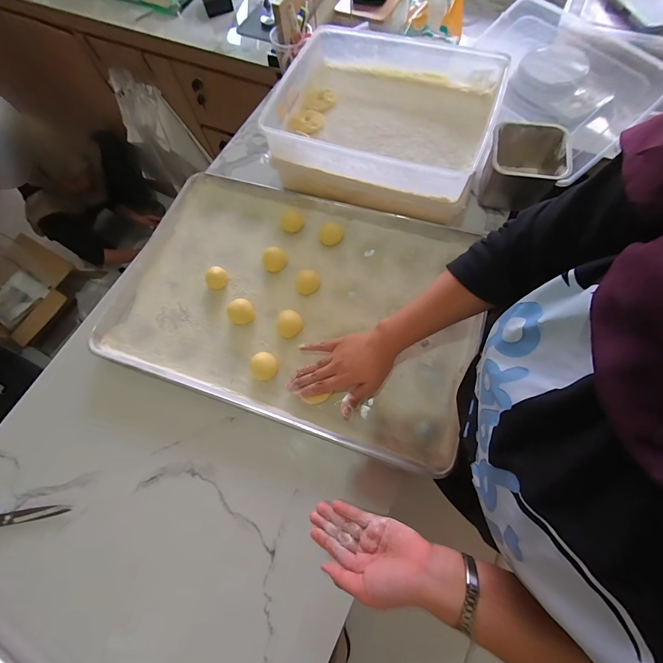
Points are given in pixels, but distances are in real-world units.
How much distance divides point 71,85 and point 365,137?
128.2 cm

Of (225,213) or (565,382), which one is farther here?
(225,213)

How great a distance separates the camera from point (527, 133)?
503 mm

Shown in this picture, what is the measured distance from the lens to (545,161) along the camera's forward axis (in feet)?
1.760

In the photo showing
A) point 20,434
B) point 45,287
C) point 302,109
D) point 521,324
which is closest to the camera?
point 521,324

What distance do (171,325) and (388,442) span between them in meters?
0.407

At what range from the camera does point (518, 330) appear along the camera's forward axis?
0.243 metres

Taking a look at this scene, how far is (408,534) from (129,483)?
15.53 inches

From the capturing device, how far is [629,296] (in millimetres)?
173

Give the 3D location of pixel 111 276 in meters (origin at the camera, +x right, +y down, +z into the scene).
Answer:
(-0.998, -0.251, 1.370)

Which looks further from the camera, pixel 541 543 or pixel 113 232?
pixel 113 232

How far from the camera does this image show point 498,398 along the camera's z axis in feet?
0.783

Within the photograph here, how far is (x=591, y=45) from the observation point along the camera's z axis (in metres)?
0.580

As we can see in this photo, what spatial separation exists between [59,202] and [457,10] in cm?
144.1

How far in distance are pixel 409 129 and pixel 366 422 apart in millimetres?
510

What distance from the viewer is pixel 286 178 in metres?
0.577

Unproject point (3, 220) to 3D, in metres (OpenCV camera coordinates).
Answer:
(-1.698, -0.575, 1.560)

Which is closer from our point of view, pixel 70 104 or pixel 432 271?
pixel 432 271

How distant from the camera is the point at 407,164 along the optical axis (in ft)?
1.454

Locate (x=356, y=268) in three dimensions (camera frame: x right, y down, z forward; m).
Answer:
(0.044, -0.112, 0.536)

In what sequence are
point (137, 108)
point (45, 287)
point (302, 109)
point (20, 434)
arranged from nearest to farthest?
point (20, 434) → point (302, 109) → point (137, 108) → point (45, 287)

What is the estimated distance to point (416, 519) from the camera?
0.547m

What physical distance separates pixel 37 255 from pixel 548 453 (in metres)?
1.929
